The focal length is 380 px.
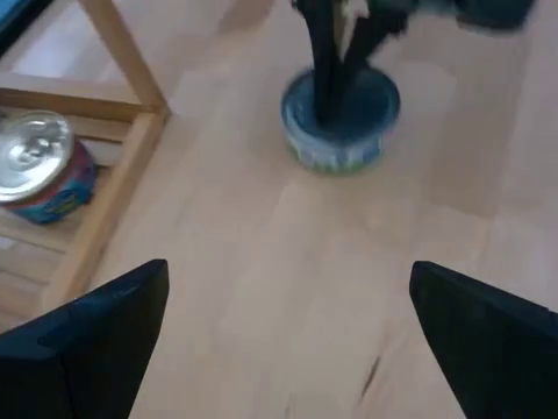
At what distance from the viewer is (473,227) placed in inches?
10.18

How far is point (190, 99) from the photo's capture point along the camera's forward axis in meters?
0.336

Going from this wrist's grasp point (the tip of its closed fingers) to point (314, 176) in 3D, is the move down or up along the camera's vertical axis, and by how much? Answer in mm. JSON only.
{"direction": "up", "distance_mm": 45}

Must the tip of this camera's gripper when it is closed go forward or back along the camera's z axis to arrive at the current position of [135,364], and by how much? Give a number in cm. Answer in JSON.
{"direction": "back", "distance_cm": 2.5}

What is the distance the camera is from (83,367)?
6.3 cm

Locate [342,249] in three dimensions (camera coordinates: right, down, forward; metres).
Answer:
(0.042, 0.027, 0.259)

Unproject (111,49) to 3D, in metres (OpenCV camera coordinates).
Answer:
(-0.118, -0.112, 0.254)

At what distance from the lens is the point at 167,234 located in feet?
0.903

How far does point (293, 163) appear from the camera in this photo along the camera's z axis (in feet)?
0.967

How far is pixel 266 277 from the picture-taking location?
0.836 ft

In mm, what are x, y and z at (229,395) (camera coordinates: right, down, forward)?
(-30, 112, 223)

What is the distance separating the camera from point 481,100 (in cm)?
30.5

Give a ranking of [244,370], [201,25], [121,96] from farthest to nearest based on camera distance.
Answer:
1. [201,25]
2. [121,96]
3. [244,370]

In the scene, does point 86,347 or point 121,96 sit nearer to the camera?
point 86,347

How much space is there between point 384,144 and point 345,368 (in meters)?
0.164

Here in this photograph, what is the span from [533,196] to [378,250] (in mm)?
110

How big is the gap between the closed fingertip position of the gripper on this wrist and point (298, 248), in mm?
153

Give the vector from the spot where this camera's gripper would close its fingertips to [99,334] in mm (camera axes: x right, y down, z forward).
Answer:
(-34, 4, -42)

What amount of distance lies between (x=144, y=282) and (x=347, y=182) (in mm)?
214

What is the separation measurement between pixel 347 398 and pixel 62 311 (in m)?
0.190

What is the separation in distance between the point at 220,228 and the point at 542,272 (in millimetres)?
207

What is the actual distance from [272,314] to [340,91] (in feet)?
0.513

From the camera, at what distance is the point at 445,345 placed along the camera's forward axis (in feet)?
0.301

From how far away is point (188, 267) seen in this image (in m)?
0.262

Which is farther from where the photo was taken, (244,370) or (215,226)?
(215,226)

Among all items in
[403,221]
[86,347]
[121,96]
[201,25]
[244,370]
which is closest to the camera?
[86,347]

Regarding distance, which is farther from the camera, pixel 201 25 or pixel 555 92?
pixel 201 25
